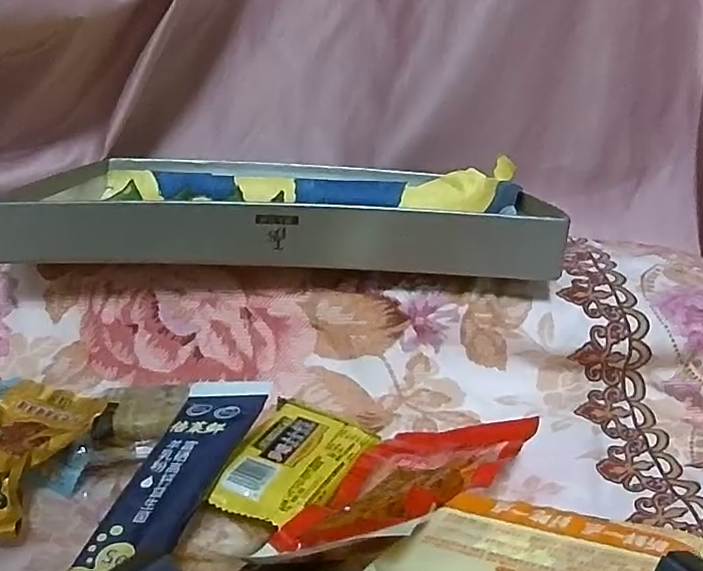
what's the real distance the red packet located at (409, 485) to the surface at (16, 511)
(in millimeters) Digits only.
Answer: 173
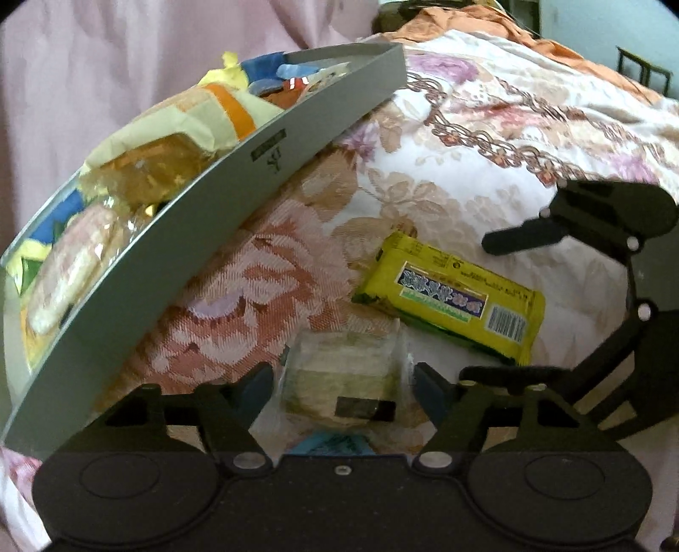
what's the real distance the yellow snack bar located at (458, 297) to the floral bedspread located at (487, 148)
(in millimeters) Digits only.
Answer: 189
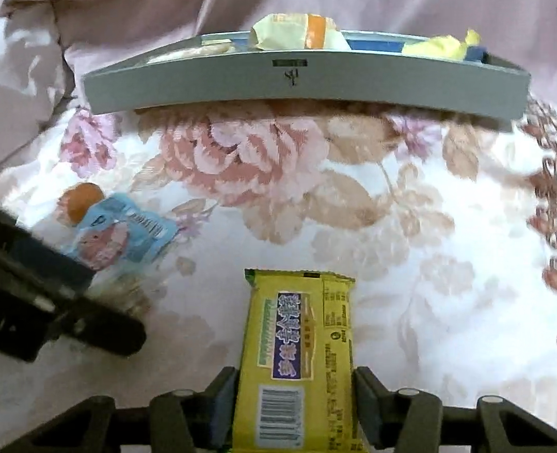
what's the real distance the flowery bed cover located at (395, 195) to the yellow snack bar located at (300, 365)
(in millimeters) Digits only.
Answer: 173
